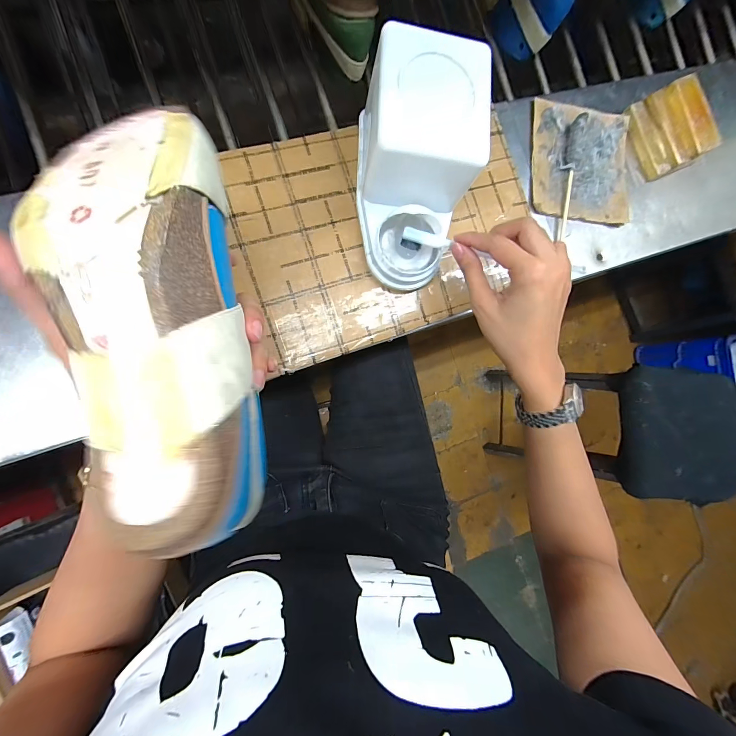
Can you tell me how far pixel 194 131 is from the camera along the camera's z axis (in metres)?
0.165

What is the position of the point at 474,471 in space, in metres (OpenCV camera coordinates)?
(0.404, 0.393, 1.211)

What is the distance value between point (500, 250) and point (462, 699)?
0.288 meters

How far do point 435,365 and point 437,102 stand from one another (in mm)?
968

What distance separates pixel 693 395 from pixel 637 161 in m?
0.502

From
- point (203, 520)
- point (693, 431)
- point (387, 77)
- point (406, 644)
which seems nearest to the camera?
point (203, 520)

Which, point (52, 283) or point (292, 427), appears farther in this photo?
point (292, 427)

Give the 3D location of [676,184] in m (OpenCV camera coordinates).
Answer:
(0.421, -0.250, 0.436)

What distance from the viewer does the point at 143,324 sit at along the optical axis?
141 mm

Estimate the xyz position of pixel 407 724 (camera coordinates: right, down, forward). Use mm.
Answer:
(18, 163, 147)

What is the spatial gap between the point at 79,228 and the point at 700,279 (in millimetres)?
1763

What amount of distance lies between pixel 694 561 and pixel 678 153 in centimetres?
184.6

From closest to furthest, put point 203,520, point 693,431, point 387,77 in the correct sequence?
1. point 203,520
2. point 387,77
3. point 693,431

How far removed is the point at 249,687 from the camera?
0.150m

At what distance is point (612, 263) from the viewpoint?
0.406 meters

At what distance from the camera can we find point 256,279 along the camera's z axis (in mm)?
323

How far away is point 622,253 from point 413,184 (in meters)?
0.309

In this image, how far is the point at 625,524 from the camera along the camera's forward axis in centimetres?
136.2

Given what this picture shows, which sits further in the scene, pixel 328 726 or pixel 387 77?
pixel 387 77

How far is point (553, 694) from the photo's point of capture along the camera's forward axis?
0.175 metres

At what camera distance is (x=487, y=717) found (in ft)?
0.497

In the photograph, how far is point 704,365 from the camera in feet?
3.764

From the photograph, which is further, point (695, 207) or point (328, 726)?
point (695, 207)
